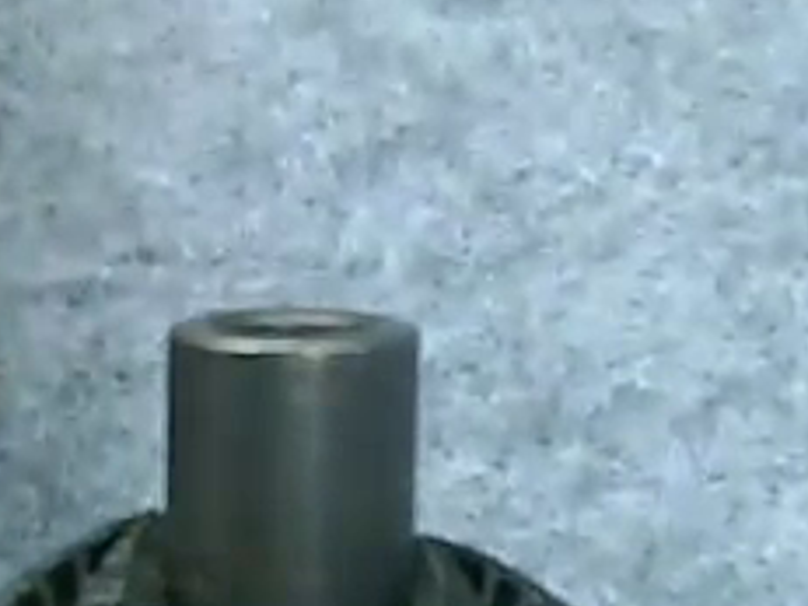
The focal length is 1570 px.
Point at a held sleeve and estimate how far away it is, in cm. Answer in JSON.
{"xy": [288, 541], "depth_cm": 10.8}
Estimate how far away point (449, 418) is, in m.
0.17
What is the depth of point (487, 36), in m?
0.18
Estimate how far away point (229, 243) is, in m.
0.18
